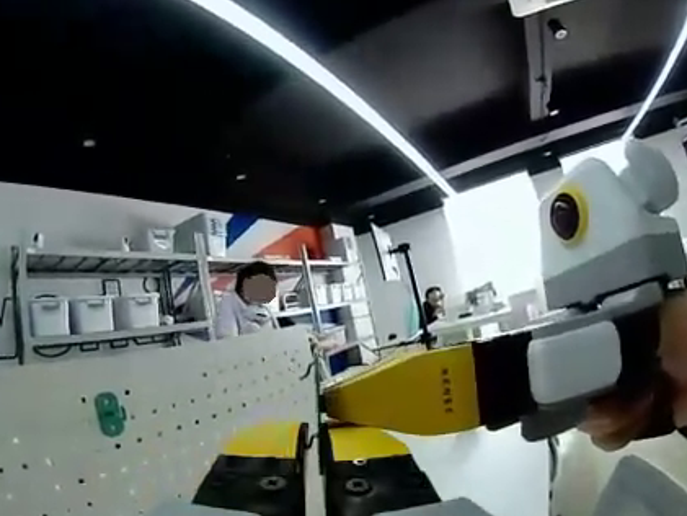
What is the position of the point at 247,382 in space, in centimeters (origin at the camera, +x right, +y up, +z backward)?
(-12.2, -16.3, -41.5)

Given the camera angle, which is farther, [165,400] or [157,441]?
[165,400]

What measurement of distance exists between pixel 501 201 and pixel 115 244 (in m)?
5.522

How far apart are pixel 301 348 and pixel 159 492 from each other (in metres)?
0.315

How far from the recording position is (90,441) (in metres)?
0.218

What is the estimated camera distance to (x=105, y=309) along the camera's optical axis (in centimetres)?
187.3

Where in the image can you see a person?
[255, 298]

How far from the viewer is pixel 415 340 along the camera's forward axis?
2.220m

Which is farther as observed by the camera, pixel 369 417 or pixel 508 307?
pixel 508 307

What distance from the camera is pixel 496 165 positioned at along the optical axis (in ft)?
16.944

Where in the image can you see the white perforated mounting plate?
[25,464]

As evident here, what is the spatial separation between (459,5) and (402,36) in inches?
21.97

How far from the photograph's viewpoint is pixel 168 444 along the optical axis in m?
0.290

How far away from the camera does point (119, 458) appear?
238 millimetres

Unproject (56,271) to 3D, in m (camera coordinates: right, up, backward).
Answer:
(-2.232, -0.112, -2.010)

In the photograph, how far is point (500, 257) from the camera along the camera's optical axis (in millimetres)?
5258

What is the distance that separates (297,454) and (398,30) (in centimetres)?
287.7

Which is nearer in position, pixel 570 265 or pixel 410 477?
pixel 410 477

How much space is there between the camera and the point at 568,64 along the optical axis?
290.1cm
